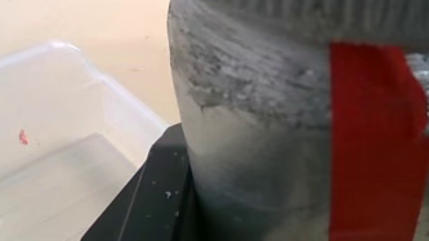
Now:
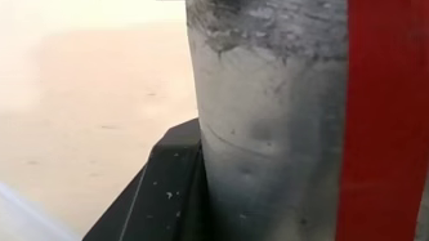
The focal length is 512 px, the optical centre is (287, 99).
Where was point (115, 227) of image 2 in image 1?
on the gripper
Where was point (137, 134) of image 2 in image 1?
hidden
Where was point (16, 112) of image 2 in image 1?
[123, 23]
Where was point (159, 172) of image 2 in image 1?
on the gripper
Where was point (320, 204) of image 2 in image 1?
moved
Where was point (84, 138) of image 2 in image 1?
hidden
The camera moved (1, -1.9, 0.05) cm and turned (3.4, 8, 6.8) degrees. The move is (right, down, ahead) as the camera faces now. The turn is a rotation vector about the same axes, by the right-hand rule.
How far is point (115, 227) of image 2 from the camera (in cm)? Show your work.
In image 1: it moves with the camera, so can't triangulate
Depth by eye ≈ 6.5 cm
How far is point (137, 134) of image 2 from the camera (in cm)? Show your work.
In image 1: hidden, so can't triangulate
Depth by eye ≈ 24.3 cm
